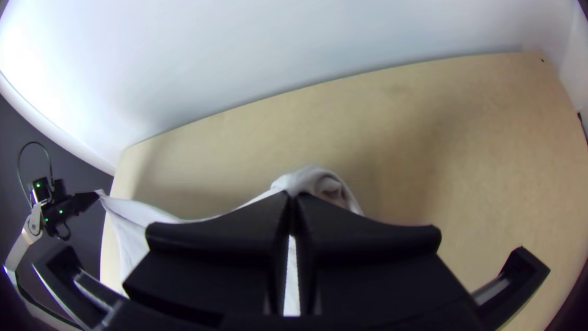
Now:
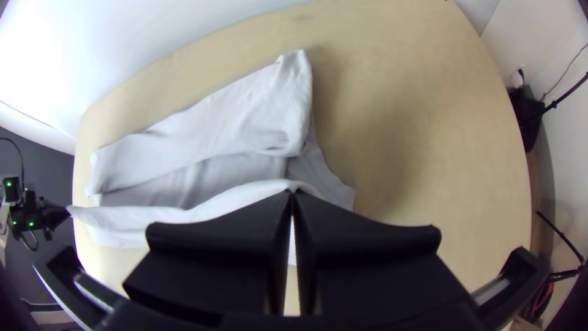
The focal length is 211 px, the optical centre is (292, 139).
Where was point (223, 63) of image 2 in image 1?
[289, 146]
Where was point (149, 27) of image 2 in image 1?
[192, 78]
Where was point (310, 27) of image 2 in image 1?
[409, 105]
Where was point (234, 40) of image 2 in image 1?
[304, 111]
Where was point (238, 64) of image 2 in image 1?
[310, 152]
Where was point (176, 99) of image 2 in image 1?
[224, 181]
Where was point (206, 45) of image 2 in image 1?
[265, 111]
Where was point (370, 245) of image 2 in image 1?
on the gripper
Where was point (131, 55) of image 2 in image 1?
[173, 105]
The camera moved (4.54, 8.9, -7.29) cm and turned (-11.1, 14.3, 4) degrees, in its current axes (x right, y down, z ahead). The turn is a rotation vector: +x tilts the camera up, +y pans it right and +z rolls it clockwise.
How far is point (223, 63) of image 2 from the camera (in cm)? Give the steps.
Same point in image 1: (289, 146)
Lens distortion: too large to triangulate
Depth ≈ 32.6 cm
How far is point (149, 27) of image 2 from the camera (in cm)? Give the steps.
Same point in image 1: (192, 78)
Lens distortion: too large to triangulate
Depth ≈ 32.4 cm
